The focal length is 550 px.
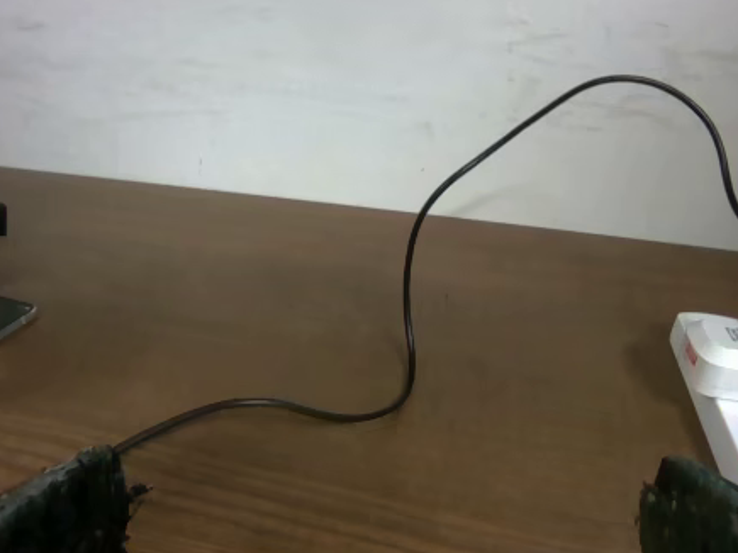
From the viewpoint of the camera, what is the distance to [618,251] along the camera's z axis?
1.827 feet

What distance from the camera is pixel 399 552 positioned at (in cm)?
26.5

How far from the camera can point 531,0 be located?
0.503 meters

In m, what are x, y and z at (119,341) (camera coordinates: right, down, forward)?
(-0.180, 0.047, 0.406)

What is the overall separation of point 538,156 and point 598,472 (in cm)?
35.4

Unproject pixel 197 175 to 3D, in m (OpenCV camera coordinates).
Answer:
(-0.204, -0.121, 0.666)

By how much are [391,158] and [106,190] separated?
13.26 inches

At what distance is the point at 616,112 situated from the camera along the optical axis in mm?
531

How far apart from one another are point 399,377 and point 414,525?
0.115 meters

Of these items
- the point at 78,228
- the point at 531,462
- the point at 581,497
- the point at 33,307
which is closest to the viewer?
the point at 581,497

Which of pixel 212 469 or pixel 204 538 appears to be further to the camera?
pixel 212 469

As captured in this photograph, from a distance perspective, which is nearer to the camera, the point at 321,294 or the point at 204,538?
the point at 204,538

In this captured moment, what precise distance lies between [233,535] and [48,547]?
216mm

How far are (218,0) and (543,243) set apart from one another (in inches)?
16.43

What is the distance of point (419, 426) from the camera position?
1.108ft

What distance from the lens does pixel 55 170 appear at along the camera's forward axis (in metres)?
0.706

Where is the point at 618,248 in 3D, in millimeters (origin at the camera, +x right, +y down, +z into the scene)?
(262, -29, 565)

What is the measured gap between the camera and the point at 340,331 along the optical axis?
0.425m

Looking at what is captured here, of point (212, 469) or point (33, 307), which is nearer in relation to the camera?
point (212, 469)

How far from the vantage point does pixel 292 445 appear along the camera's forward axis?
32.4 cm

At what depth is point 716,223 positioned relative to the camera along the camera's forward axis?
55.9cm

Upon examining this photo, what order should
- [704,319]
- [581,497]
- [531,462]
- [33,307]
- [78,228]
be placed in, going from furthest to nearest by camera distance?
[78,228] > [33,307] > [704,319] > [531,462] > [581,497]

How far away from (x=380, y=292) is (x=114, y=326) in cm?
21.0
